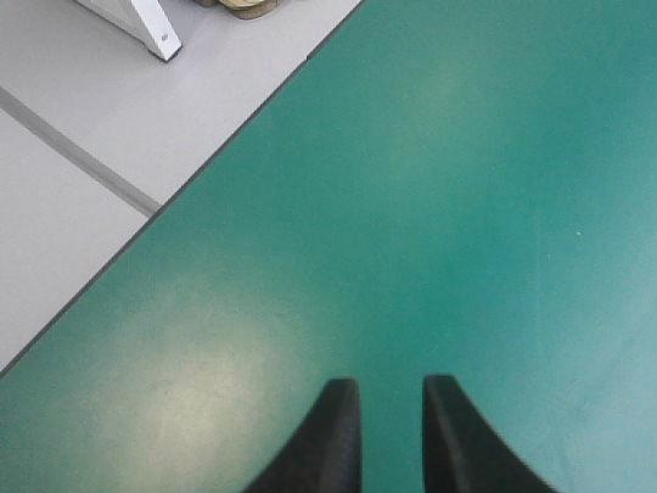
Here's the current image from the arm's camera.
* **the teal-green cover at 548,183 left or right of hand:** Right
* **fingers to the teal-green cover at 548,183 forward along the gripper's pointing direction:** 155 mm
